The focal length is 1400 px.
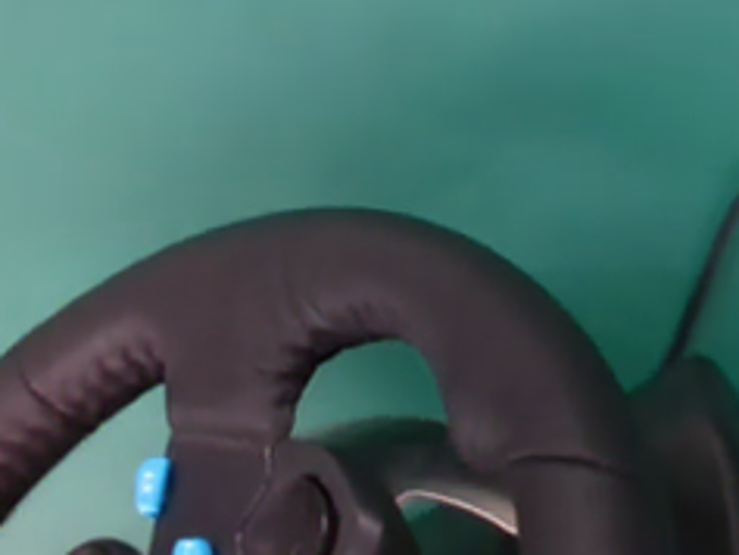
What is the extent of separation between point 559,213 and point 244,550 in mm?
162

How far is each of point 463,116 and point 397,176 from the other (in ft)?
0.097

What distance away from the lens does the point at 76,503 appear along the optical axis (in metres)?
0.522

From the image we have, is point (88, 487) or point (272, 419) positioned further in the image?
point (88, 487)

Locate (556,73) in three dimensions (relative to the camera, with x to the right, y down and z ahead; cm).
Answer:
(5.8, -6.4, 43.7)

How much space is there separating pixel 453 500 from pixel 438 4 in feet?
0.589

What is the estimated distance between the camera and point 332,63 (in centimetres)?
46.3

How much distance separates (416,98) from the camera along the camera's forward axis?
1.492 ft

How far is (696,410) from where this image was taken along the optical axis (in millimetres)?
363

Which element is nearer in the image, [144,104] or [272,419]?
[272,419]

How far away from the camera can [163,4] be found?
18.89 inches

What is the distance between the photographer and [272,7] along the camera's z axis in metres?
0.467

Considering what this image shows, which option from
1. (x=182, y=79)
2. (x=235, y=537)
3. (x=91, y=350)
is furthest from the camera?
(x=182, y=79)

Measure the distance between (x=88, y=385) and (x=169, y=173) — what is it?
0.114 metres

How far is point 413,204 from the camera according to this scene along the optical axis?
0.461 meters

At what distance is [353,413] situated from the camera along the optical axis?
48.0 cm

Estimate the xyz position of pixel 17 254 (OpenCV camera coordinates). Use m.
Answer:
(-0.119, -0.008, 0.513)

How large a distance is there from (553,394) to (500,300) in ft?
0.096

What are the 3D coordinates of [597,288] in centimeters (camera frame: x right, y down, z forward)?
(7.2, 0.3, 44.4)

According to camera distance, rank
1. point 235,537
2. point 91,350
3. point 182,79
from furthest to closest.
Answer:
point 182,79
point 91,350
point 235,537

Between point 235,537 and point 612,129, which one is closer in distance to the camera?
point 235,537

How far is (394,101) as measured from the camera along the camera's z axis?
458 millimetres
